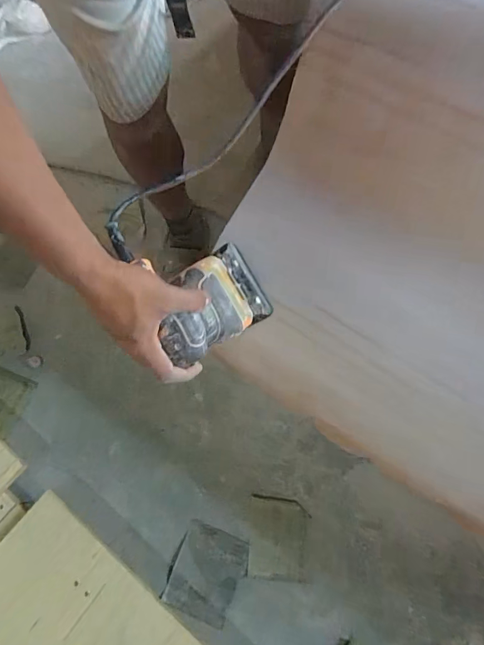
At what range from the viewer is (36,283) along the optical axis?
3.039 ft

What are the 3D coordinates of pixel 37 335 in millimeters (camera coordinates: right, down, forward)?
(-446, 27, 866)

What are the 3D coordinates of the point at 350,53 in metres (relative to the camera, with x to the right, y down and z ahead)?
(0.112, -0.279, 0.411)

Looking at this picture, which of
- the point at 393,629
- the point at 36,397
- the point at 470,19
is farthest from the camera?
the point at 36,397

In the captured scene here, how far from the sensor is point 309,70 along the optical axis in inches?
16.88

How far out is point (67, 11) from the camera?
0.45m

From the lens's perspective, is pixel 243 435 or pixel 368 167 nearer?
pixel 368 167

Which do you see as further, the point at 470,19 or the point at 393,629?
the point at 393,629

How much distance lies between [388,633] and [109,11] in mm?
973

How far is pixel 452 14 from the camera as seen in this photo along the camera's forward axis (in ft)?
1.29

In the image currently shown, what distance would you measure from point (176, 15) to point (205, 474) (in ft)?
2.39

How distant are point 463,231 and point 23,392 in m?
0.83

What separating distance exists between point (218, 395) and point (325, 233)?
461 millimetres

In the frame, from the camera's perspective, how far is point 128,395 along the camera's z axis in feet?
2.70

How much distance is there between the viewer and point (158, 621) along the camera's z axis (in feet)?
1.97

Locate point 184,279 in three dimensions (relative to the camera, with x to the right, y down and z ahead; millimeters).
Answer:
(-65, -49, 451)

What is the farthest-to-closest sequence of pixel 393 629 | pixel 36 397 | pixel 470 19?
pixel 36 397, pixel 393 629, pixel 470 19

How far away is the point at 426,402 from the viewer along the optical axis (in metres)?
0.44

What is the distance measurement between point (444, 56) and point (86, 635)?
0.88m

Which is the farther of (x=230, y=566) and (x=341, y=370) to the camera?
(x=230, y=566)

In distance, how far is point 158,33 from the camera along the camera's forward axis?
487 millimetres

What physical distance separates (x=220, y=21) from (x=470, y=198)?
992 millimetres

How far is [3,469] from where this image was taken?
0.69m
